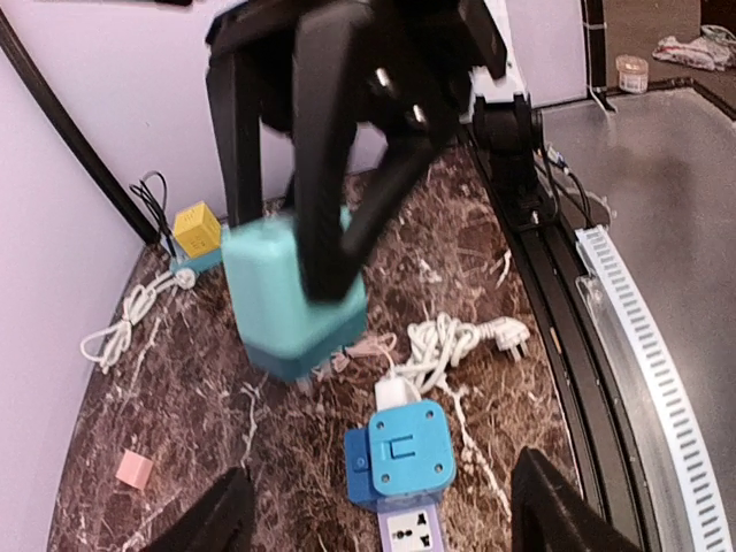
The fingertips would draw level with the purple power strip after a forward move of 10.2 centimetres.
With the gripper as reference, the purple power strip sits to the right.
